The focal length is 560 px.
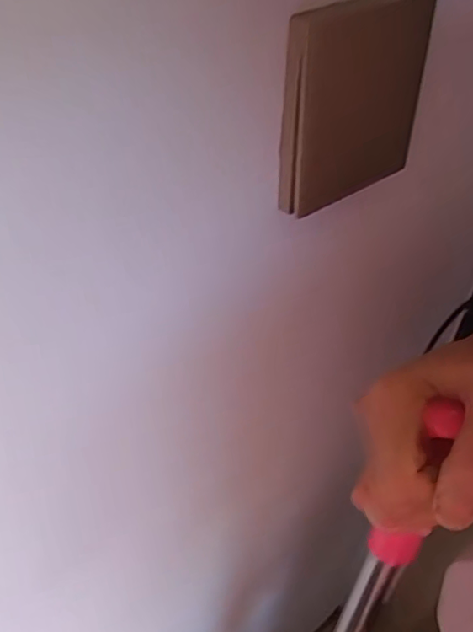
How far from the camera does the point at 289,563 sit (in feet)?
2.816

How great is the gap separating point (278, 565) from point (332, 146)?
2.375ft

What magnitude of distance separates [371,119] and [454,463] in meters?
0.169

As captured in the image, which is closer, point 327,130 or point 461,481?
point 461,481

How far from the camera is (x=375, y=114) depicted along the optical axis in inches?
10.96

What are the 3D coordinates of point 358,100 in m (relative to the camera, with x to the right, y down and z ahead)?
(0.058, -0.101, 0.268)

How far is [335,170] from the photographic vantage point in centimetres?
28.1

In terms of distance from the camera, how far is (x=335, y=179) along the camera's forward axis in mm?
283

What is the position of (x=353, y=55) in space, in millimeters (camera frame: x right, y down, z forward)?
(51, -113, 251)

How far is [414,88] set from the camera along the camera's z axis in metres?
0.285

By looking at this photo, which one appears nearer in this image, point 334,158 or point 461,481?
point 461,481

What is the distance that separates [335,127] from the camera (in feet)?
0.877

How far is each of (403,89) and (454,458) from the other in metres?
0.179

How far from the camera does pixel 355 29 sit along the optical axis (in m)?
0.244

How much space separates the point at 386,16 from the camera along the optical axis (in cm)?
25.0

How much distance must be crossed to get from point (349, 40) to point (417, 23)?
0.143 ft

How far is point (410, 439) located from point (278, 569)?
0.657m

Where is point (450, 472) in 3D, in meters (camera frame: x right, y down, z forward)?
(0.095, 0.069, 0.240)

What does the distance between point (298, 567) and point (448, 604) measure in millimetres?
435

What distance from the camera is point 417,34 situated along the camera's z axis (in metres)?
0.268
